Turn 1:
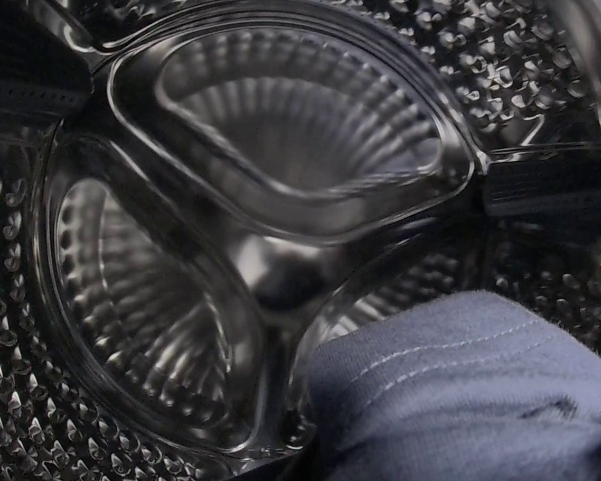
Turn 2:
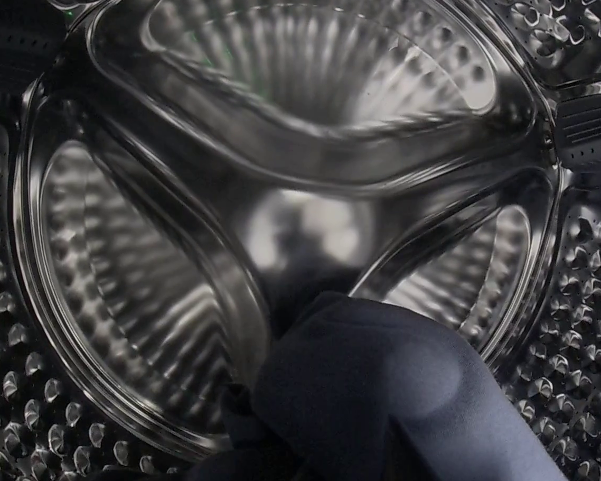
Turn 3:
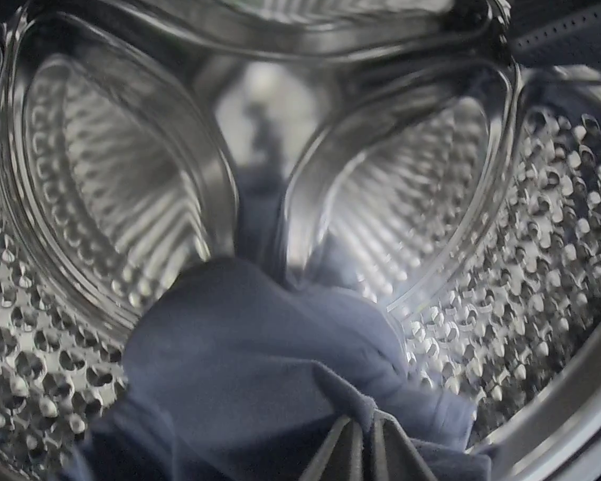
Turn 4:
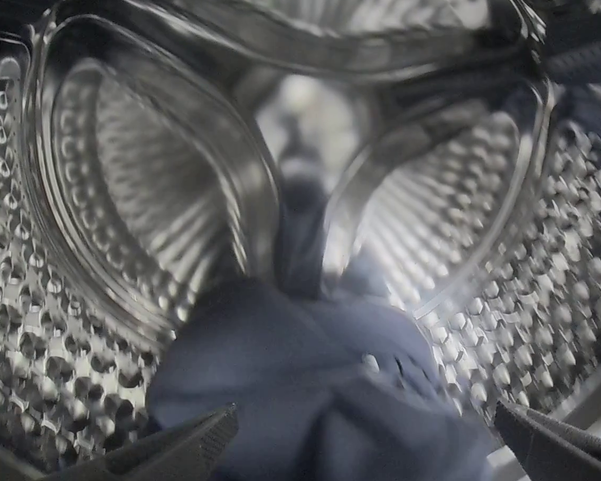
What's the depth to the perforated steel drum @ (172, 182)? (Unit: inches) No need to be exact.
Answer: 9 inches
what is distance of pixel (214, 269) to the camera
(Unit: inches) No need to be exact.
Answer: 10 inches
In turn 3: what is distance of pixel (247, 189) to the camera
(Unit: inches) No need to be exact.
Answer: 9 inches
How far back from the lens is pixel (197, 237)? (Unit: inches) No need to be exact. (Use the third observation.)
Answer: 10 inches
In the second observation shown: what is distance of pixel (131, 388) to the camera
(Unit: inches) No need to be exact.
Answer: 9 inches
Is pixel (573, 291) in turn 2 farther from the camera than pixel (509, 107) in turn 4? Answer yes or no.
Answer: No
